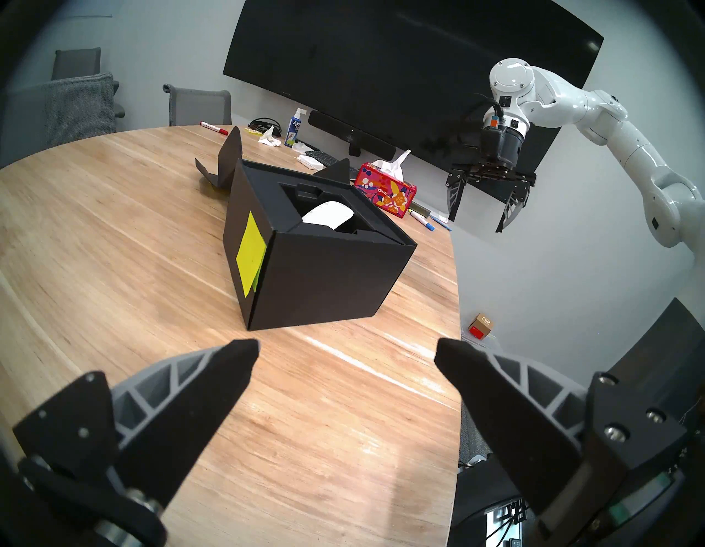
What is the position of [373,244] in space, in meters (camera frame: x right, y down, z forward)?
(0.029, -0.035, 0.346)

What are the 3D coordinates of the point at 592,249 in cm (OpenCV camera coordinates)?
(133.3, -12.5, 128.7)

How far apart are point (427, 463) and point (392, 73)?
1.374 meters

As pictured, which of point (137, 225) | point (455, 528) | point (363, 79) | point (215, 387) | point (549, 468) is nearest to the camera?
point (549, 468)

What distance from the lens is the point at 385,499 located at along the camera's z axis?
242 mm

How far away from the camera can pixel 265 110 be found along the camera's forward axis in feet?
4.657

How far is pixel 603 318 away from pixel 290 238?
80.38 inches

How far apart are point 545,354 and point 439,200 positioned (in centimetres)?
128.0

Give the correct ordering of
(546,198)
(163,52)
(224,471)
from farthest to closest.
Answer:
(163,52), (546,198), (224,471)

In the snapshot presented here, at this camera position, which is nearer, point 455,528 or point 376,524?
point 376,524

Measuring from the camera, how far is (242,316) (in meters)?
0.359

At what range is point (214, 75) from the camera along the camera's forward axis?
4.521ft

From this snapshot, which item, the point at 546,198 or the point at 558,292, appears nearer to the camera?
the point at 546,198

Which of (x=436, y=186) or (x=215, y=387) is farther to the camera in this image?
(x=436, y=186)

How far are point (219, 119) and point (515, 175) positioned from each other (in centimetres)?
134.5

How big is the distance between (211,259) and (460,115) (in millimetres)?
1196

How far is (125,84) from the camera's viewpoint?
4.966 feet

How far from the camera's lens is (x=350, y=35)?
3.488 ft

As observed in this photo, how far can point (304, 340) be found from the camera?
1.213 feet

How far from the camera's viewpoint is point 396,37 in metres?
1.025

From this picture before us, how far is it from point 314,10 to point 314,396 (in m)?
1.543

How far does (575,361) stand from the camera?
1.615 meters

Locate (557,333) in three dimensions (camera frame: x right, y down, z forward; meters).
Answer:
(1.330, 0.397, 1.564)
